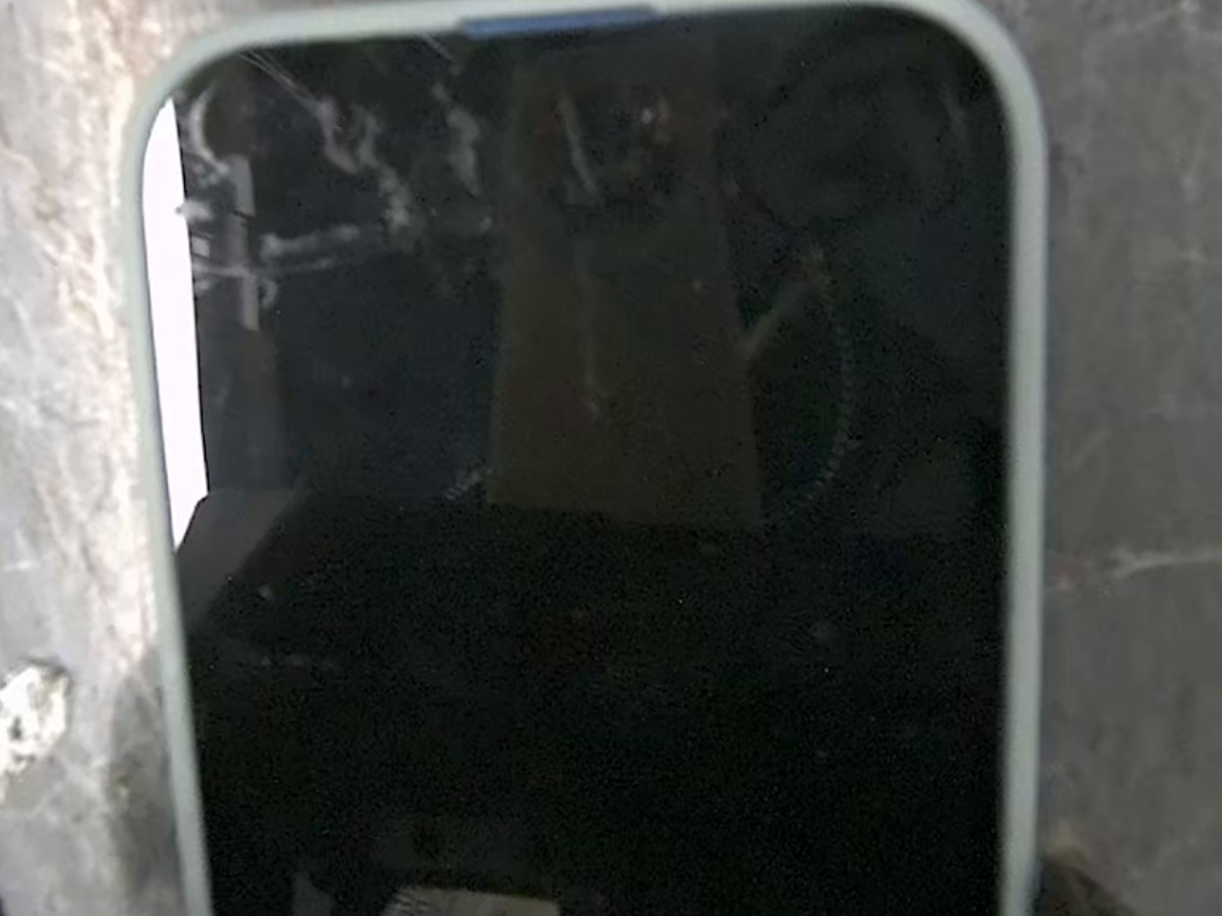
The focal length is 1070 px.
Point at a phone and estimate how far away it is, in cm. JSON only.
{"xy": [595, 271], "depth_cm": 9.1}
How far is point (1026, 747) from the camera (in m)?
0.099
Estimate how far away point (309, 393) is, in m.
0.096
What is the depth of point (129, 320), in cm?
10.2
